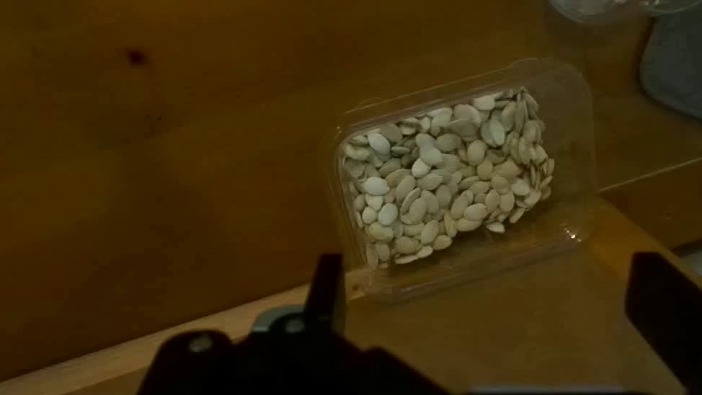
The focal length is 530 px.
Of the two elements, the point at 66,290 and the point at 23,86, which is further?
the point at 66,290

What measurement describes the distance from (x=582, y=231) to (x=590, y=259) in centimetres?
3.6

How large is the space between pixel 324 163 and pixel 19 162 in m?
0.209

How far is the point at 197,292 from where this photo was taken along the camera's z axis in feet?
1.423

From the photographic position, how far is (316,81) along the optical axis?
38.0 cm

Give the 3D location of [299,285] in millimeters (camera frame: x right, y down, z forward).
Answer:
(-42, 73, 441)

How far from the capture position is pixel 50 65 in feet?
1.188

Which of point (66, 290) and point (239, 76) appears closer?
point (239, 76)

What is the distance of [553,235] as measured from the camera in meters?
0.407

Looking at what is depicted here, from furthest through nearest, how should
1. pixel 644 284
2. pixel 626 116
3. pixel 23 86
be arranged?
pixel 626 116
pixel 23 86
pixel 644 284

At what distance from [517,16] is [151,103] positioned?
265 mm

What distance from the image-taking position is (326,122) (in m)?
0.392

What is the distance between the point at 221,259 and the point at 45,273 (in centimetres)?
12.8

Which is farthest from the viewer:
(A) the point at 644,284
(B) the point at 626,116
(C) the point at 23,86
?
(B) the point at 626,116

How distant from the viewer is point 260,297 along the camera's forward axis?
1.448 ft

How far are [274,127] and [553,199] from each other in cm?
22.8

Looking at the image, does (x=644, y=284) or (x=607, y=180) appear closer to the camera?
(x=644, y=284)

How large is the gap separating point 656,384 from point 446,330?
12.9cm

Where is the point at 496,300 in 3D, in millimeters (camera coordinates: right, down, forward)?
(103, 73, 367)

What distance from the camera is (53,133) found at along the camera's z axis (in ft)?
1.240

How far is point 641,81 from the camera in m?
0.400

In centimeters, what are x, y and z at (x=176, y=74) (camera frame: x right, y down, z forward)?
(-11.8, -8.3, 37.1)

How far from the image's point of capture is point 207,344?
0.356 ft
